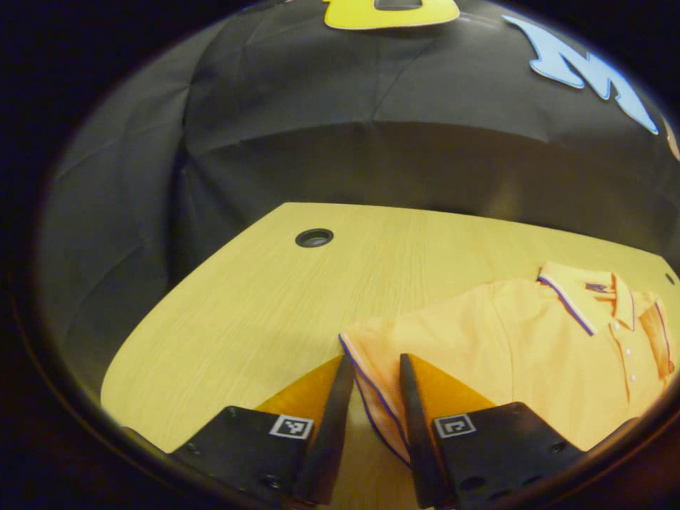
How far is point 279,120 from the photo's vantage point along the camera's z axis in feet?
1.299

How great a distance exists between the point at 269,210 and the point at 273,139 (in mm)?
195

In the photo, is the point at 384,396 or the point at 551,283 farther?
the point at 551,283

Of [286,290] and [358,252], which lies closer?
[286,290]

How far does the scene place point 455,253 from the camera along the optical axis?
10.21 inches

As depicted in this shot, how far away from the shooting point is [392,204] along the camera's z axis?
16.48 inches

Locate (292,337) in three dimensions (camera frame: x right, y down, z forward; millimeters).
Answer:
(-42, 76, 174)

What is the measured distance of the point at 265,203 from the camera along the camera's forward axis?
0.530 meters

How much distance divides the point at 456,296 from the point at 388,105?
14.51 inches

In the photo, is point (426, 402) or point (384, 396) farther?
point (384, 396)

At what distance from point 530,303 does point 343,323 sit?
18.4cm

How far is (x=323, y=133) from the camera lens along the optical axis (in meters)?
0.384

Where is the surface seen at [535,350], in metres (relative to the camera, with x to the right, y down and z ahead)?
(0.154, 0.090, 0.115)

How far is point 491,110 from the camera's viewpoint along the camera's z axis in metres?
0.242

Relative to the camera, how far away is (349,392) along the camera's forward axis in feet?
0.338

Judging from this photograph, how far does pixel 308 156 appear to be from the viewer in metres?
0.424

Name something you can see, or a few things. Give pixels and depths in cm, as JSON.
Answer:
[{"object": "orange polo shirt", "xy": [525, 340], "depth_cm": 12.7}, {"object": "wooden table", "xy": [242, 304], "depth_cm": 21.1}]

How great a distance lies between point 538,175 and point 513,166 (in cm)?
5.6
